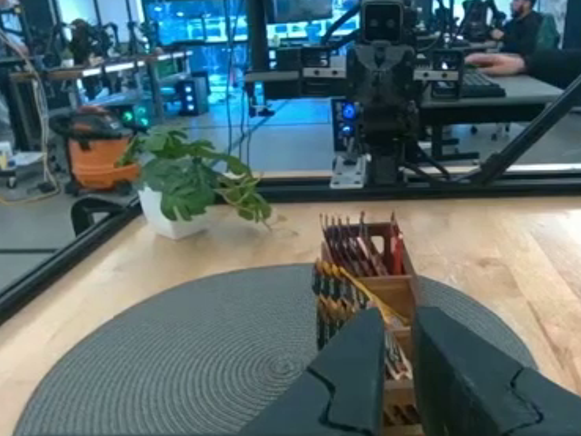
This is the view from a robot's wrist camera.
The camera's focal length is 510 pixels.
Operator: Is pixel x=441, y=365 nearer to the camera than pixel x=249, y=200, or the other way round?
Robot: That would be pixel x=441, y=365.
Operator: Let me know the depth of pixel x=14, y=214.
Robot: Approximately 338.9 centimetres.
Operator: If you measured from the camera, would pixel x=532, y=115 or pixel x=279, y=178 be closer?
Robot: Going with pixel x=279, y=178.
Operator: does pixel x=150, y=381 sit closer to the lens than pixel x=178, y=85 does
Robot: yes
